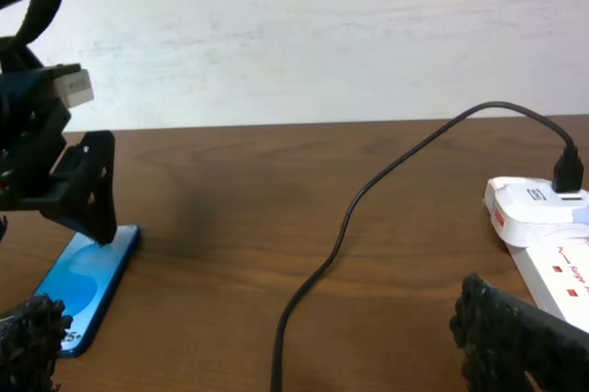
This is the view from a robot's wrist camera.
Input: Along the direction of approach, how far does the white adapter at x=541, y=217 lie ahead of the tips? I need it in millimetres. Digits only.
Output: 177
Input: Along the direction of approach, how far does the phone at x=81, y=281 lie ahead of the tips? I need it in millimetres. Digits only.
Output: 217
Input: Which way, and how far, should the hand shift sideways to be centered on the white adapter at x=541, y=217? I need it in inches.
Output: right: 8.4
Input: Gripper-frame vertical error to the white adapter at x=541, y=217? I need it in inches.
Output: down: 2.8
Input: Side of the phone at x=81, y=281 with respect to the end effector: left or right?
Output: left
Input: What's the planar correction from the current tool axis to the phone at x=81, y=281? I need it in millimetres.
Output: left: 153, down: 163
